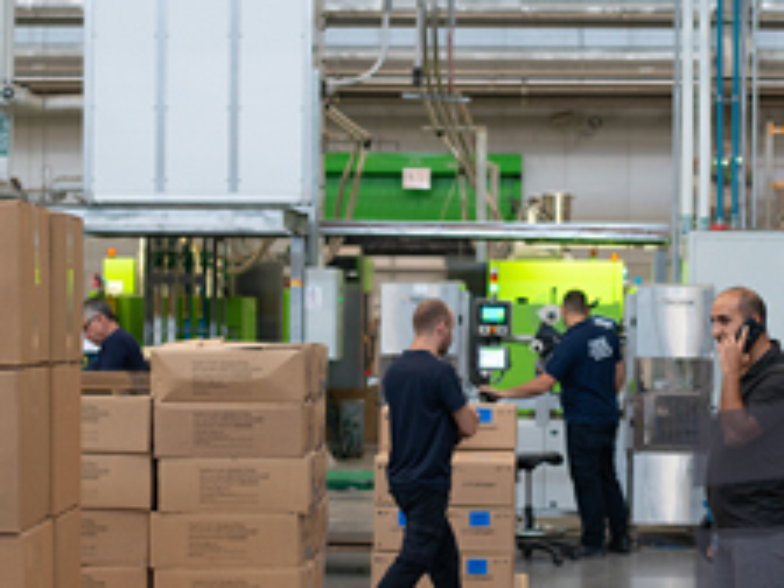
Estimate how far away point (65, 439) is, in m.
3.42
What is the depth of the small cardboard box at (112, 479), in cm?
444.9
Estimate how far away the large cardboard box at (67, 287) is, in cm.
346.7
